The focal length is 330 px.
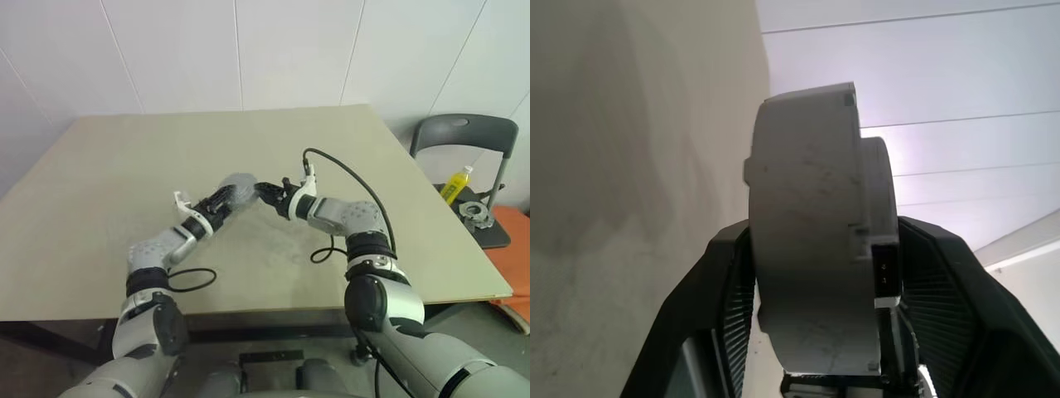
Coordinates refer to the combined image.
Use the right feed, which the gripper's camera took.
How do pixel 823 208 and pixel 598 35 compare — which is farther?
pixel 598 35

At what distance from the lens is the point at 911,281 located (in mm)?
84

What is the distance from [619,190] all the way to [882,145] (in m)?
0.105

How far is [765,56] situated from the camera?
27.76 inches

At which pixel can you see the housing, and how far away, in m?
(812,248), 0.078 m

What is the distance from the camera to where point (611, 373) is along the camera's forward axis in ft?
0.385

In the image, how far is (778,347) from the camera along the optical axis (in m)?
0.089

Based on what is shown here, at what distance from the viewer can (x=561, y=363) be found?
9.6cm

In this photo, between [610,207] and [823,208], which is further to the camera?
[610,207]

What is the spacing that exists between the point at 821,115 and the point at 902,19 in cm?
68.9

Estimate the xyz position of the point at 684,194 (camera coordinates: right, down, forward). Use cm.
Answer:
(-6.8, -0.3, 19.9)

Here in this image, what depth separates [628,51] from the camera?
14.5 cm

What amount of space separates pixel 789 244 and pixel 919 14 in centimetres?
72.7

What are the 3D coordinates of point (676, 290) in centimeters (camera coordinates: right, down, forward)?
(-2.5, 1.9, 6.9)

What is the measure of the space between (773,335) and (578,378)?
0.218 feet

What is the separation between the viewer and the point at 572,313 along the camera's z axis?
0.332 ft

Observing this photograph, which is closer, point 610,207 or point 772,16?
point 610,207

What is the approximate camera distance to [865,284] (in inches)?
3.05
